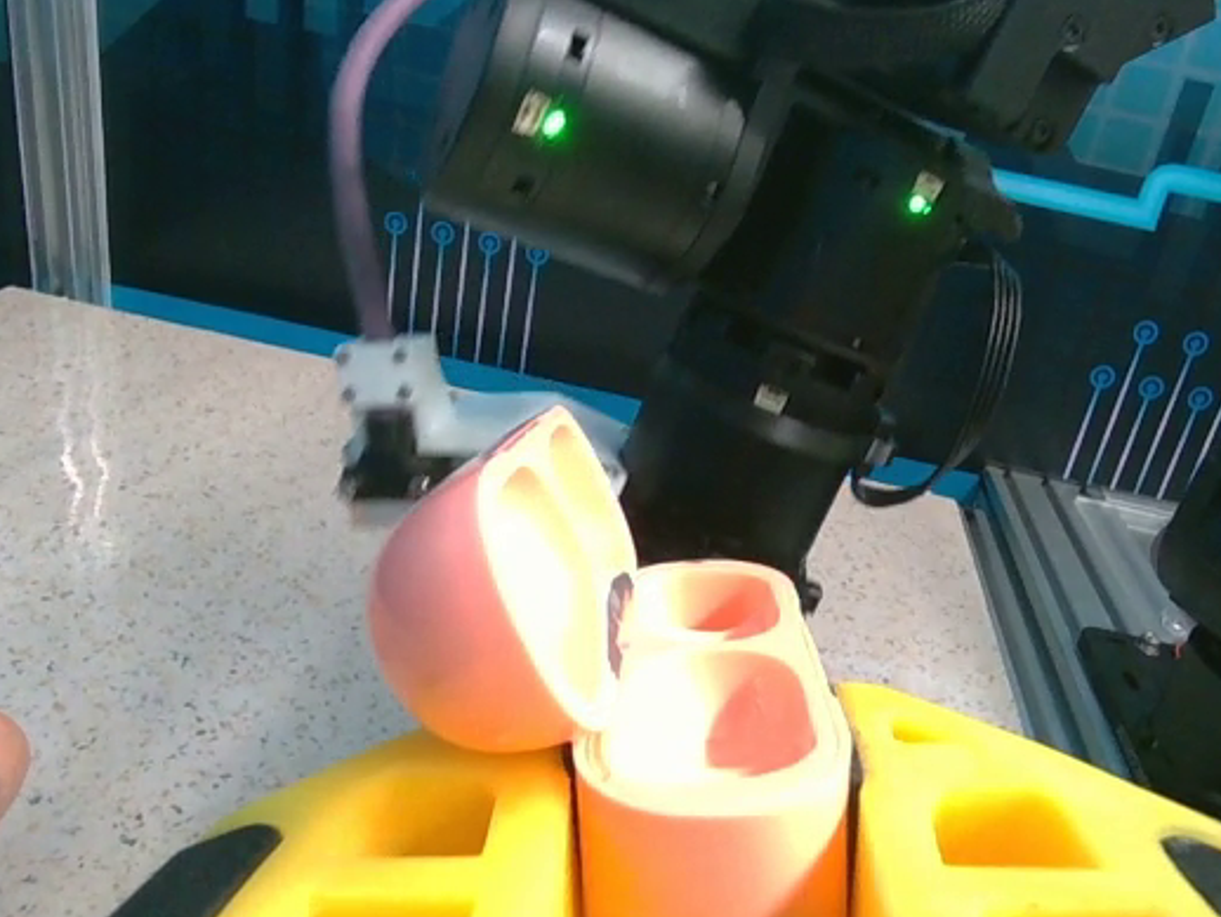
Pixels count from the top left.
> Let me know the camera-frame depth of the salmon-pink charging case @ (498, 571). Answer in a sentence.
It's about 61 millimeters away.
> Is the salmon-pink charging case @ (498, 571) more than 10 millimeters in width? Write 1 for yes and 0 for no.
1
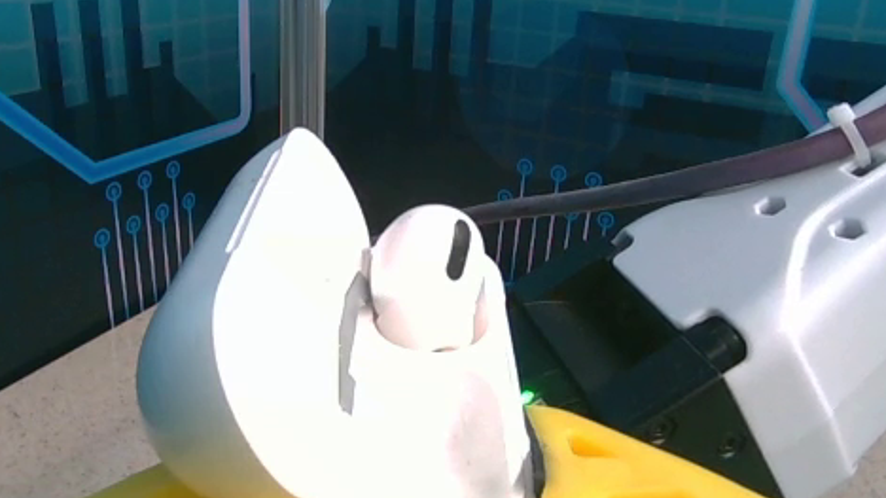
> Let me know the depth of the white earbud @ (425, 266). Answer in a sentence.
It's about 91 millimeters away.
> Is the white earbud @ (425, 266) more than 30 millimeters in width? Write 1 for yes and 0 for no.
0
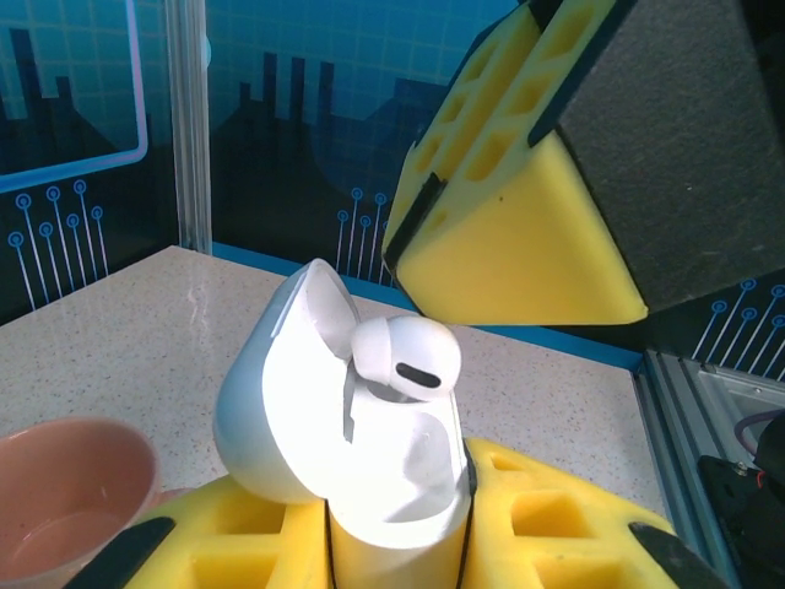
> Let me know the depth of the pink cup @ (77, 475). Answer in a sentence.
It's about 331 millimeters away.
